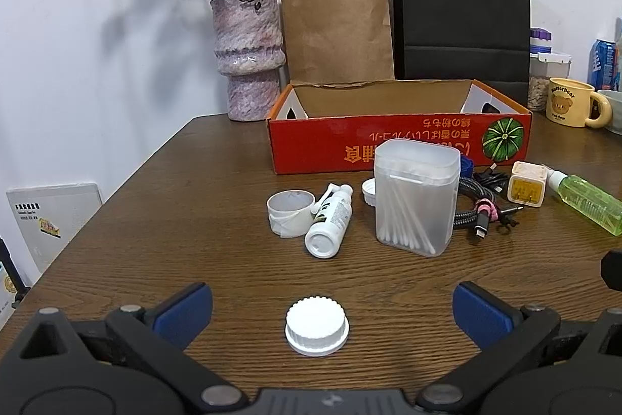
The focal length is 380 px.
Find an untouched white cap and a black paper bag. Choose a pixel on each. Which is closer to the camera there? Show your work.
Untouched white cap: at (317, 328), depth ≈ 22.3 cm
Black paper bag: at (460, 1), depth ≈ 59.9 cm
Compare the depths: 22.3 < 59.9
Closer to the camera: untouched white cap
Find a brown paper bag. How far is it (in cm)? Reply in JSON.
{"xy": [334, 19], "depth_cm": 66.5}
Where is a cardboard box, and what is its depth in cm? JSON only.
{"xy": [323, 128], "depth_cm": 43.6}
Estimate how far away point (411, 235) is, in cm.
30.3
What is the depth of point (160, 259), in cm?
32.0
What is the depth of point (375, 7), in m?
0.66
